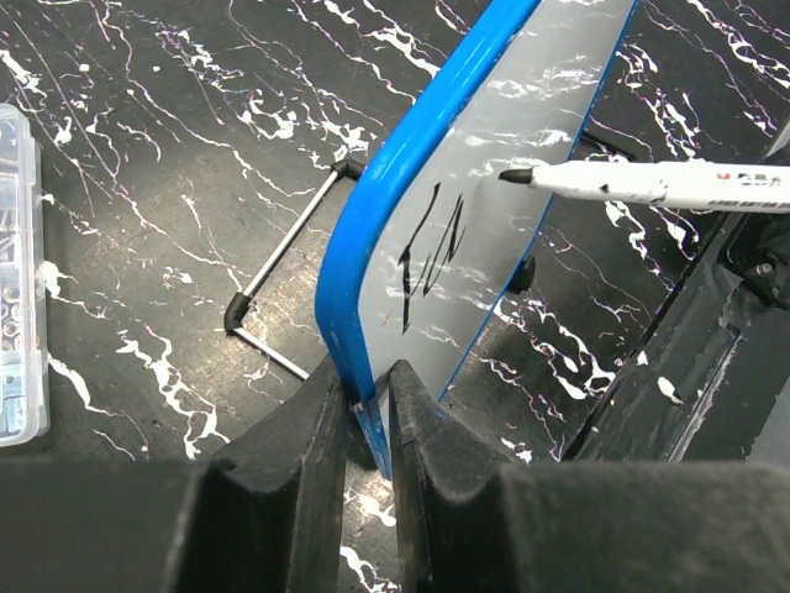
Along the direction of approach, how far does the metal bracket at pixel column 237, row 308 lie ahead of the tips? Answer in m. I'd say 0.145 m.
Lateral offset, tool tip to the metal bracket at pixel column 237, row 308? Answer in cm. 9.1 cm to the left, approximately.
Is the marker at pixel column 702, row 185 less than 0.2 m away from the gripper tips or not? Yes
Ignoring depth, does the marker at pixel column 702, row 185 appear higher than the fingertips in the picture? Yes.
